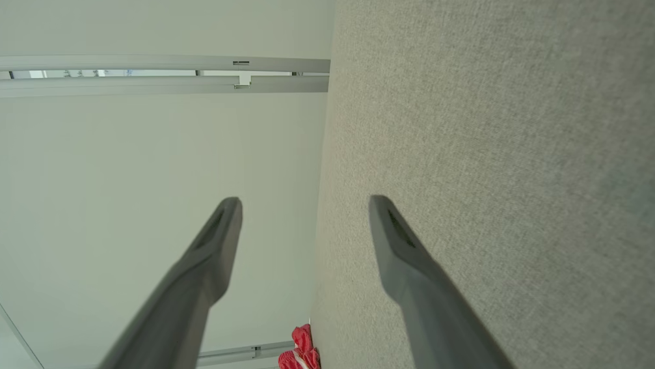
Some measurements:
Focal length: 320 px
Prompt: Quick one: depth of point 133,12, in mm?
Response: around 592 millimeters

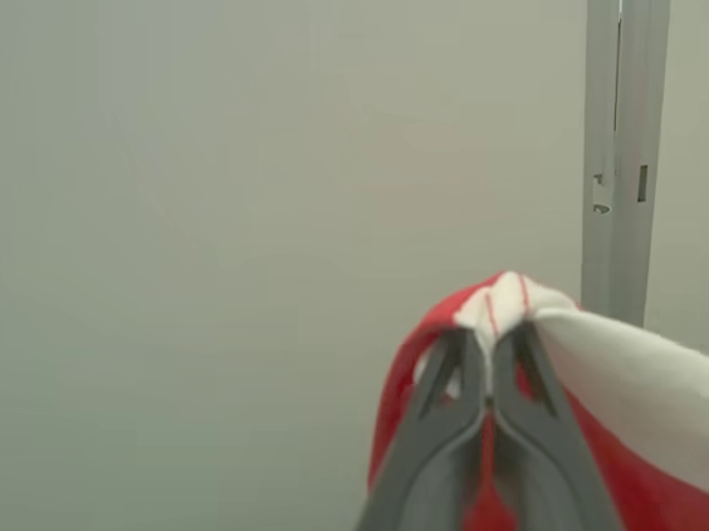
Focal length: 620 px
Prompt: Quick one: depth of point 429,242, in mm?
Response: around 519 millimeters

